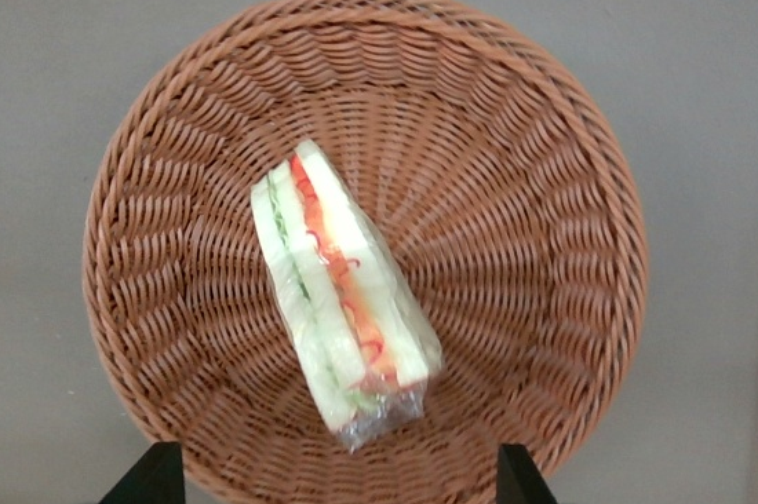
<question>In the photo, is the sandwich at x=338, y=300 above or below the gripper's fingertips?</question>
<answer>above</answer>
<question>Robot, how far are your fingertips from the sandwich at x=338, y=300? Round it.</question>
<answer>3 in</answer>
